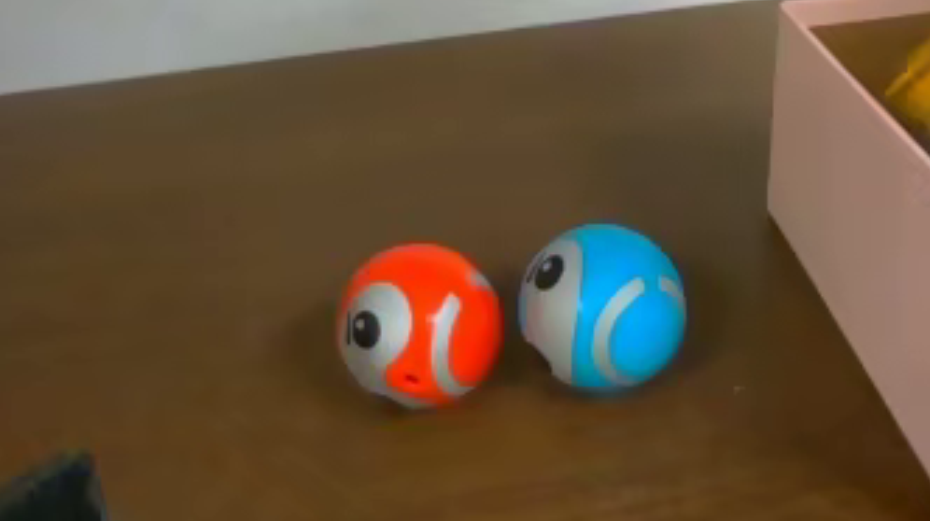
<question>Is the blue face ball near (600, 295) less than 14 cm from the gripper's fingertips?</question>
<answer>nope</answer>
<question>Is the orange face ball near (421, 301) less than 44 cm from the gripper's fingertips?</question>
<answer>yep</answer>
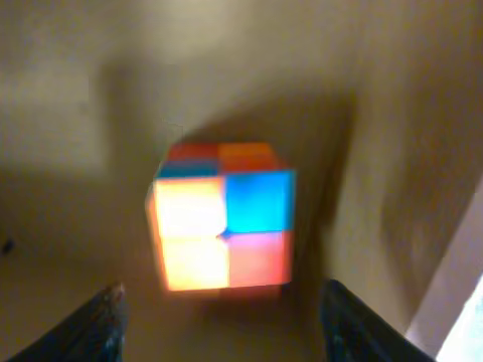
<question>Is the small multicoloured puzzle cube less than 2.1 cm from the gripper's fingertips?</question>
<answer>nope</answer>
